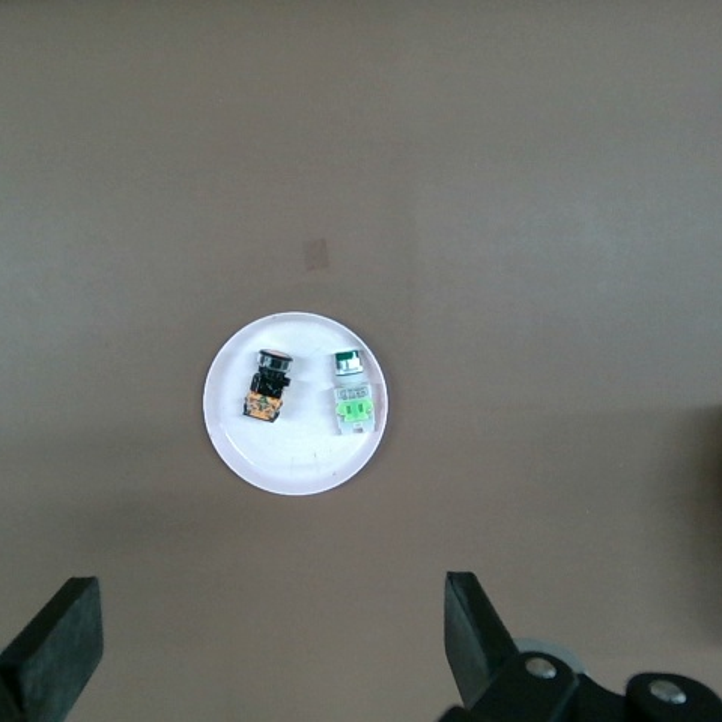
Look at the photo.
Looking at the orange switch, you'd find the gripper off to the right in this shot.
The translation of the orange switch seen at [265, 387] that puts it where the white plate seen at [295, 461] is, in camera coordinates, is 2.9 centimetres to the right, 7.7 centimetres down and 3.0 centimetres forward.
